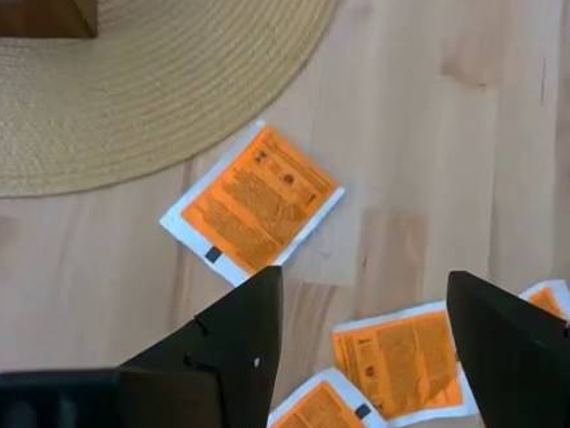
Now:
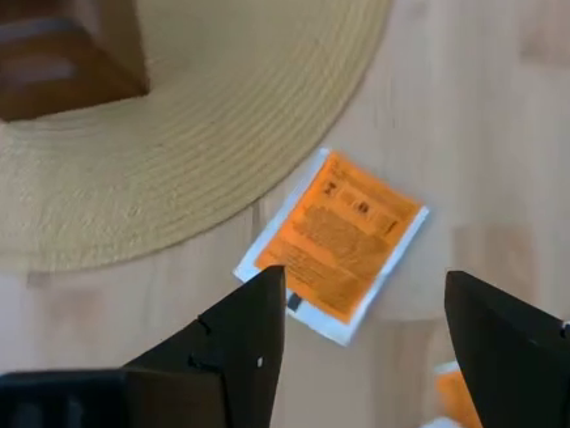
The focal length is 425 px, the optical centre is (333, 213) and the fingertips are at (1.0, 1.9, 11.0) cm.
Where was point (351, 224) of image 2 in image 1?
[275, 191]
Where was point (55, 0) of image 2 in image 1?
out of view
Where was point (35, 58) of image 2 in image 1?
out of view
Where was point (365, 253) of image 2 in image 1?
[284, 219]
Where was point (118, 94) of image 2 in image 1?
[64, 32]
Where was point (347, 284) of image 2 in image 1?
[264, 245]
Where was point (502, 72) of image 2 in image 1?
[424, 82]
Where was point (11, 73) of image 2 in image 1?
out of view
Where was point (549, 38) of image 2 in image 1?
[467, 62]
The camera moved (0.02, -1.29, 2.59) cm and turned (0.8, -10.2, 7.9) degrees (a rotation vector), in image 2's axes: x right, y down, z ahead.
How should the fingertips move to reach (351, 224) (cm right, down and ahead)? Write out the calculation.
In image 1: (275, 191)
Lens distortion: small
With the camera's turn undone = (275, 191) rotated by (-0.8, 10.2, -7.9) degrees = (349, 200)
Shift in y = 200 - 224 = -24 px
Pixels from centre = 200 - 213 = -13 px
Depth = (focal length × move down - pixels from centre × move ahead) / shift = (425 × (-1.29) - (-13) × 2.59) / (-24) = (-548.25 - (-33.67)) / (-24) = -514.58 / (-24) = 21.4 cm
Right of the camera = (x - centre x) × depth / focal length = (351 - 333) × 21.4 / 425 = 0.9 cm
Down from the camera = (y - centre y) × depth / focal length = (224 - 213) × 21.4 / 425 = 0.6 cm
Offset = (right, down, depth) - fingertips = (0.9, 0.6, 21.4) - (1.0, 1.9, 11.0) = (-0.1, -1.3, 10.4) cm
Between the fingers? no
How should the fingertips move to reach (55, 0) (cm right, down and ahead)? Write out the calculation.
In image 1: out of view, so can't triangulate
Estimated depth ≈ 22.5 cm
Right of the camera ≈ -14.9 cm
Down from the camera ≈ -11.4 cm
Offset = (right, down, depth) - fingertips = (-14.9, -11.4, 22.5) - (1.0, 1.9, 11.0) = (-15.9, -13.3, 11.5) cm
Between the fingers? no
